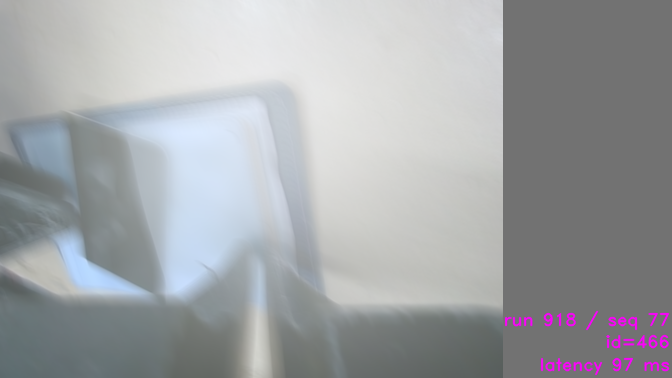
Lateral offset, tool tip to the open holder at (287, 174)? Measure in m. right by 0.012
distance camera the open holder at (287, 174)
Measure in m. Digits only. 0.135
